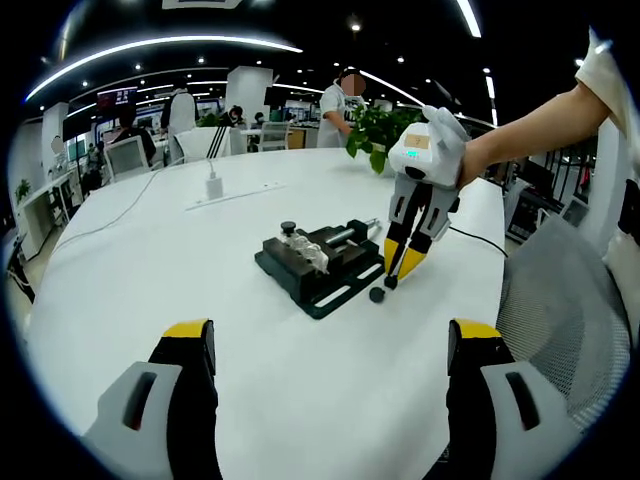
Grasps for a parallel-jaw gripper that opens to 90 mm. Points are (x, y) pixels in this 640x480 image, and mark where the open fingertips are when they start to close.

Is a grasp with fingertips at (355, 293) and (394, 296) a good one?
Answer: Yes

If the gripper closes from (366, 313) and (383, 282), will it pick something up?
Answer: No

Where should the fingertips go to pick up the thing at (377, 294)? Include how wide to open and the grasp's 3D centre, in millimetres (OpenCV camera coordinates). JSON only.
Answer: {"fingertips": [[360, 292], [391, 302]], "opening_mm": 40, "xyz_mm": [57, 78, 242]}

